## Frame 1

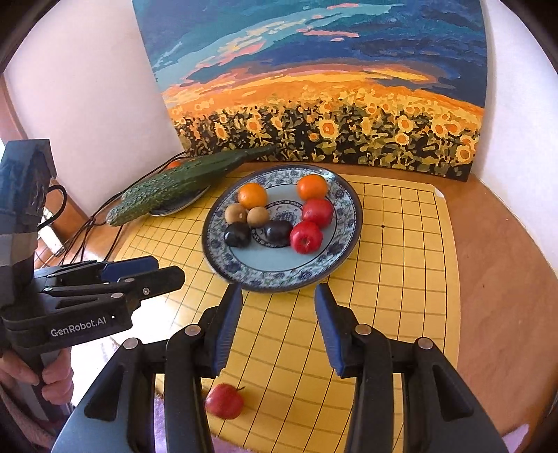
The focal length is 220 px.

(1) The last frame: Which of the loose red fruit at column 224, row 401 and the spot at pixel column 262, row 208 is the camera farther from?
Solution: spot at pixel column 262, row 208
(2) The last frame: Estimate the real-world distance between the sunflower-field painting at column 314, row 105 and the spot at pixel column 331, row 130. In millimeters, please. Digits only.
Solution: 42
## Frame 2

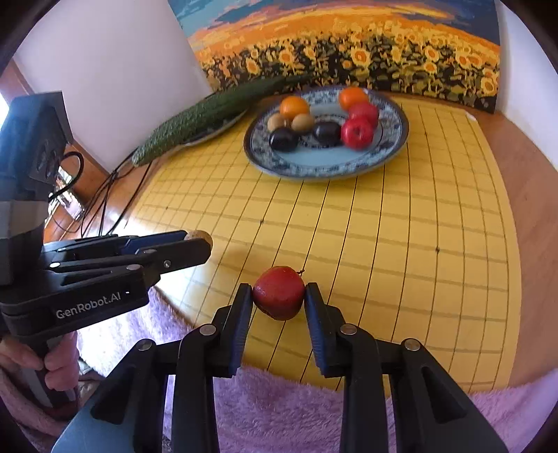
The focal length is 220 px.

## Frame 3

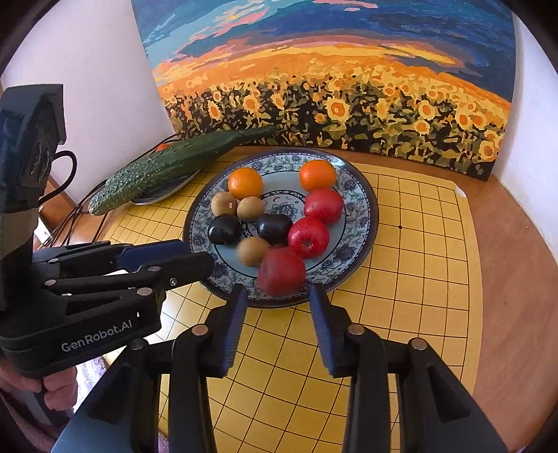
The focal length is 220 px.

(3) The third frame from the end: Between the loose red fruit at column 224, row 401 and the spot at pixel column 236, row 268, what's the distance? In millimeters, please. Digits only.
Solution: 127
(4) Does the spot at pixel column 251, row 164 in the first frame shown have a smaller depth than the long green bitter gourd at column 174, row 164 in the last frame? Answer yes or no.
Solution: no
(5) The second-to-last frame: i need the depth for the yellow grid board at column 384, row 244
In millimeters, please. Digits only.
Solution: 139
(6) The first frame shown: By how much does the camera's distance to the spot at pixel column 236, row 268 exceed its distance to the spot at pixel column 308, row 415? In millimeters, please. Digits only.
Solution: 88
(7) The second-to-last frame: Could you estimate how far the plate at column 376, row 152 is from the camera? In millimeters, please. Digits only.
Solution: 169
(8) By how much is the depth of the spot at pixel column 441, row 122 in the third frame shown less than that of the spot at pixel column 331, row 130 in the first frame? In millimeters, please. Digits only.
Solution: 94
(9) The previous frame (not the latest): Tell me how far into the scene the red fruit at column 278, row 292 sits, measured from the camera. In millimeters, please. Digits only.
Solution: 108
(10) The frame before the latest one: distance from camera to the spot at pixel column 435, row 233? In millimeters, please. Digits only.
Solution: 128
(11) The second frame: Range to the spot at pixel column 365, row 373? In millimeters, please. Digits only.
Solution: 53
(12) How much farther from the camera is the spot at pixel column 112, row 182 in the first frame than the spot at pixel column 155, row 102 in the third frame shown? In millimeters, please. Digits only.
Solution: 85
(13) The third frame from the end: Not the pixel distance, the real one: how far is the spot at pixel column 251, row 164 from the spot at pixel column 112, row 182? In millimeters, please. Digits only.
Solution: 359
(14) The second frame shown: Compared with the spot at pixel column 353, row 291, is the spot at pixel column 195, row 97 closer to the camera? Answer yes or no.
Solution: no
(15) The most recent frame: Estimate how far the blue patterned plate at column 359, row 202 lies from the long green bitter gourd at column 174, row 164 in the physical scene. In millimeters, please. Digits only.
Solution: 207
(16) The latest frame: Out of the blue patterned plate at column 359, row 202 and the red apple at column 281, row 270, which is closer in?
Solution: red apple
